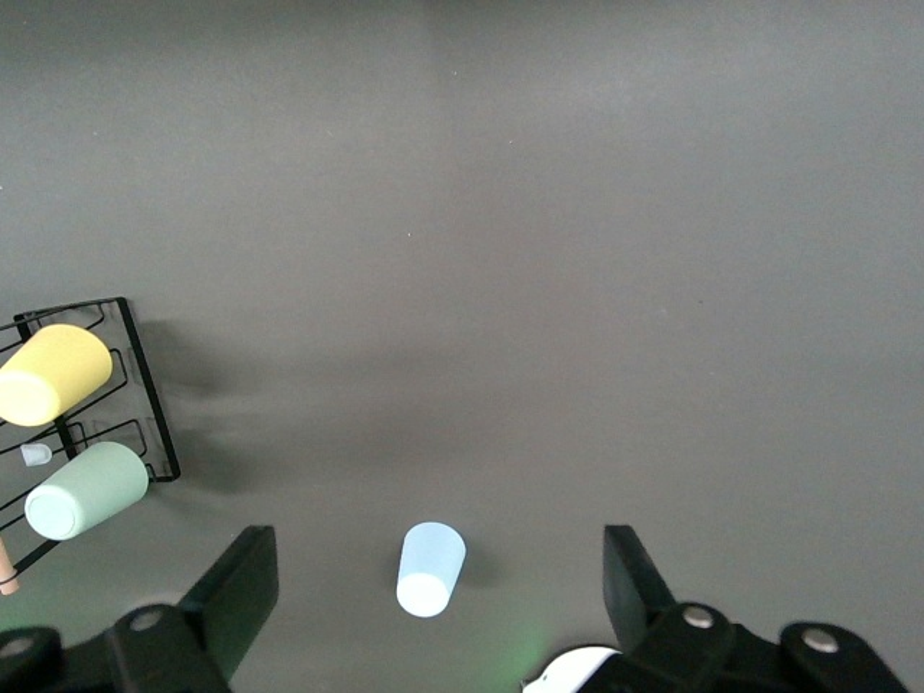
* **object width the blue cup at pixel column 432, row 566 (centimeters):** 6.9
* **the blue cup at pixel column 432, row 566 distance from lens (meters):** 0.603
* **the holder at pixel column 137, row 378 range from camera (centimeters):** 64.7
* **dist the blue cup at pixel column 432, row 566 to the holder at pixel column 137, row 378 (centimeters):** 40.2
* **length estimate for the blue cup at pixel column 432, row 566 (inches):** 4.2
